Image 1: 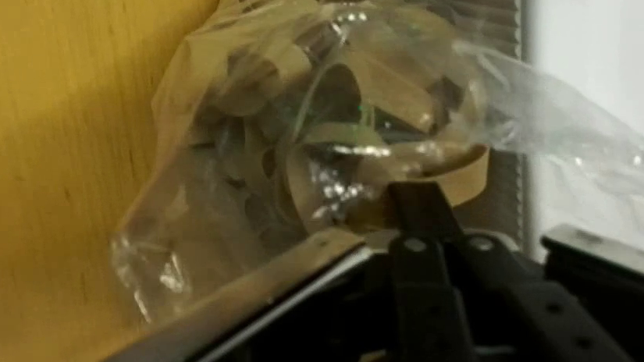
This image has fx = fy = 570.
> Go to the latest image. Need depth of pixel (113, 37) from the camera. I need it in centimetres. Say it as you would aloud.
Thirty-three centimetres.
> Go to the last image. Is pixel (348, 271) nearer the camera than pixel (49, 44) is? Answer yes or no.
Yes.
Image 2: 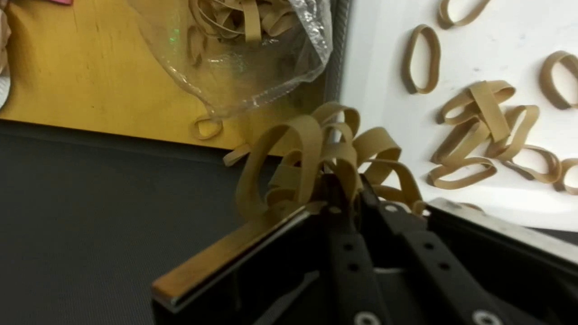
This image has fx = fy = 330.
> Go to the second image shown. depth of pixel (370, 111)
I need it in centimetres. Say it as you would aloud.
Thirty centimetres.
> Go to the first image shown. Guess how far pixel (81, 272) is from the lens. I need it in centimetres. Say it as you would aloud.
Thirty-eight centimetres.
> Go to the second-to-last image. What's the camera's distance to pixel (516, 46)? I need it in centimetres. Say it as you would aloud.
Twenty-one centimetres.
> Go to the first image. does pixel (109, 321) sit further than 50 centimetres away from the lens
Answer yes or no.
No.
